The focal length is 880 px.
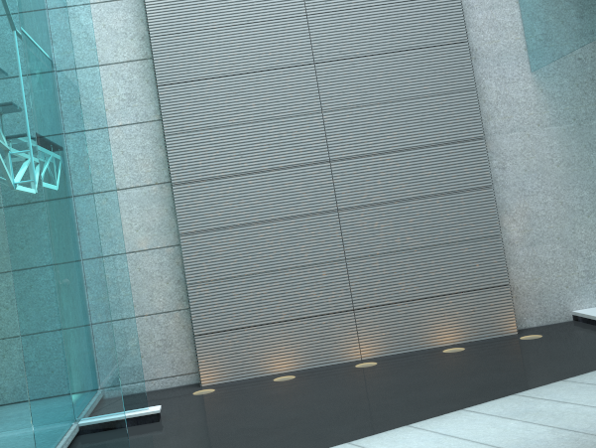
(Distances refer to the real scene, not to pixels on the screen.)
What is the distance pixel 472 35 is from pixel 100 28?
243 centimetres

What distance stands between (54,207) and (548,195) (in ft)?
11.2

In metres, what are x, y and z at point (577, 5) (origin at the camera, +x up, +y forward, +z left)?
(1.23, 4.96, -1.58)

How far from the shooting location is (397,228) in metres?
5.51

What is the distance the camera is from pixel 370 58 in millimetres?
5504

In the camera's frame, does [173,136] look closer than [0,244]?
No

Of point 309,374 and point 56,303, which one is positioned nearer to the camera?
point 56,303

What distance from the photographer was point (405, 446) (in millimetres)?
3186

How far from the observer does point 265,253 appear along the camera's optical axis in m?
5.44

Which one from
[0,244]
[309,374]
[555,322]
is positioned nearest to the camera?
[0,244]

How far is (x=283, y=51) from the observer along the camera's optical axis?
5.46m

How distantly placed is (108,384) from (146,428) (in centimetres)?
86

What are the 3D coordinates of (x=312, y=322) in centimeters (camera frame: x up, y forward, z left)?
(-60, 546, -9)

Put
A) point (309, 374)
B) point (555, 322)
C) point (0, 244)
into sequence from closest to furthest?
point (0, 244) → point (309, 374) → point (555, 322)

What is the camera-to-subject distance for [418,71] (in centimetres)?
553

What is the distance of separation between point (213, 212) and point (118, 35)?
4.29ft

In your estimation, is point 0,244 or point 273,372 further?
point 273,372

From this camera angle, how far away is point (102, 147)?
4591mm

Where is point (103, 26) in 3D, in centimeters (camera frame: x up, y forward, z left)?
(127, 553, 125)

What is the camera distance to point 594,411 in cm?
328

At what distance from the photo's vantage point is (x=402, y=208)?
5.52m

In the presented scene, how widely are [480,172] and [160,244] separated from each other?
2072mm

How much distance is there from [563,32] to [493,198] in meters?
1.09
